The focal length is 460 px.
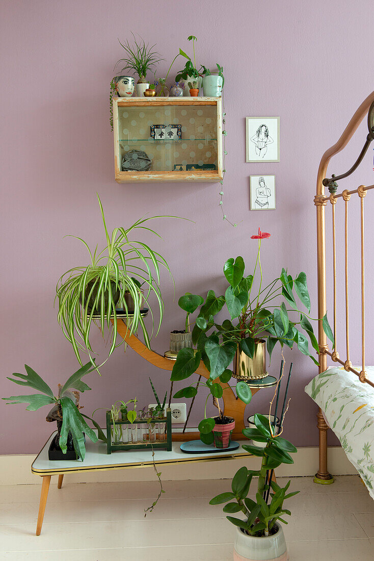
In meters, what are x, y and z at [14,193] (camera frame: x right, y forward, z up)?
(-0.79, 2.13, 0.40)

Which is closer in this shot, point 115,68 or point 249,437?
point 249,437

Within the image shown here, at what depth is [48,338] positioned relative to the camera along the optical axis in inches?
85.7

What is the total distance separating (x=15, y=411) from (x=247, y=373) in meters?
1.13

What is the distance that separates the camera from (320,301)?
2.13 meters

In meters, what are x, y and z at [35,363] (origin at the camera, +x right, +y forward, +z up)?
(-0.71, 2.18, -0.39)

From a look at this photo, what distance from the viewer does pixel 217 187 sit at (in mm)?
2170

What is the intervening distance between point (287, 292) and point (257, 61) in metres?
1.08

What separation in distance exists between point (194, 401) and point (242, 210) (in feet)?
3.06

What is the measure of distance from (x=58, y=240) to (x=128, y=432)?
921 millimetres

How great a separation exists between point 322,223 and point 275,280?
0.34 metres

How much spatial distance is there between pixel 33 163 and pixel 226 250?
98 centimetres

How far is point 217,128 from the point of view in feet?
6.46

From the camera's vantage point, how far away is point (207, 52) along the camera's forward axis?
6.95 feet

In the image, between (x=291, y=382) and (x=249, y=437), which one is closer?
(x=249, y=437)

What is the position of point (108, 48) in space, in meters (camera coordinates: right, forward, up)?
(-0.36, 2.11, 1.06)

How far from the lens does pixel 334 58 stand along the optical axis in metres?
2.15

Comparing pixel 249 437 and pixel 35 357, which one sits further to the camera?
pixel 35 357

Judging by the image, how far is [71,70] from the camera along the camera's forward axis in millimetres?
2107

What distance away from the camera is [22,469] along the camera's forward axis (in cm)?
218

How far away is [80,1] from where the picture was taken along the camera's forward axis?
6.87 ft
